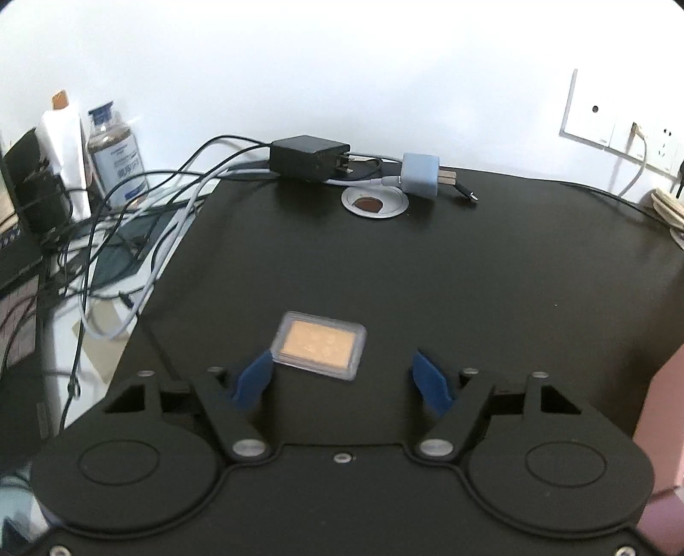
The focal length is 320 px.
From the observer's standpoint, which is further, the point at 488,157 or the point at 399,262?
the point at 488,157

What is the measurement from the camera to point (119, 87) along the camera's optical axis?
0.282m

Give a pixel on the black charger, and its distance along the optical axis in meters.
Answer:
(309,157), 0.264 meters

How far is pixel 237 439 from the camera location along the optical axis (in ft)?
0.203

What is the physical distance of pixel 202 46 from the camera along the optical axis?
0.261 meters

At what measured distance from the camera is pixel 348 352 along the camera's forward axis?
0.167 meters

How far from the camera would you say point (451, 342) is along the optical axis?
0.173 metres

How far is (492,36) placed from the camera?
0.238 m

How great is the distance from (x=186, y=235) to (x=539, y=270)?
0.289 m

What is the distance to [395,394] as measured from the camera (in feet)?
0.497

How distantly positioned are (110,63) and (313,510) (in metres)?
0.479

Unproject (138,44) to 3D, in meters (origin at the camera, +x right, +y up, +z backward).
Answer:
(-0.246, 0.281, -0.245)

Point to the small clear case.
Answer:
(319, 345)

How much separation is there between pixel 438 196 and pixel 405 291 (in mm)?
132

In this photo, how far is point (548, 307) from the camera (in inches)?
7.48

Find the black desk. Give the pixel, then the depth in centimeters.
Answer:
(470,278), 20.9 centimeters

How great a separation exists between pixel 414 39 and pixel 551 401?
334 millimetres

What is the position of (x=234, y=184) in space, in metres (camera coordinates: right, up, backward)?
(-0.109, 0.094, -0.302)

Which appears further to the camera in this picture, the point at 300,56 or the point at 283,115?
the point at 283,115

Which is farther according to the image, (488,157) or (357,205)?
(488,157)
